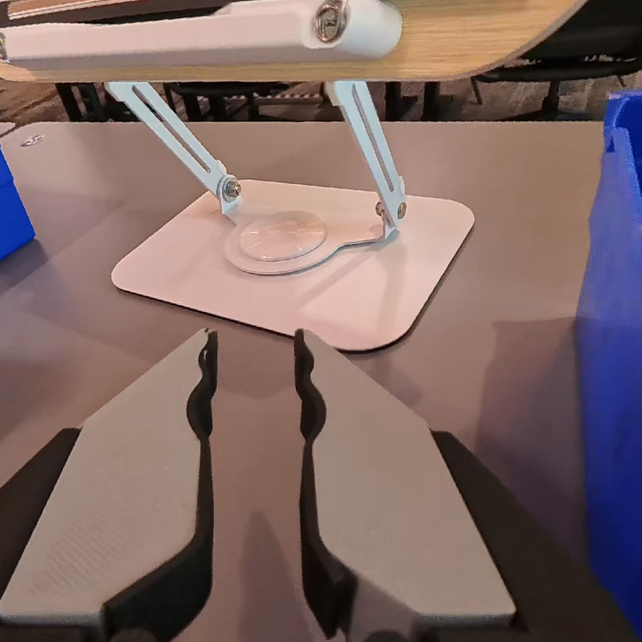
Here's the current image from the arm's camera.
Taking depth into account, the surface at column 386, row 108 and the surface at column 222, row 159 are 87.8 inches apart.
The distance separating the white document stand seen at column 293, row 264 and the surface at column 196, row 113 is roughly 117.7 inches.
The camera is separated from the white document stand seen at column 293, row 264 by 12.9 inches.
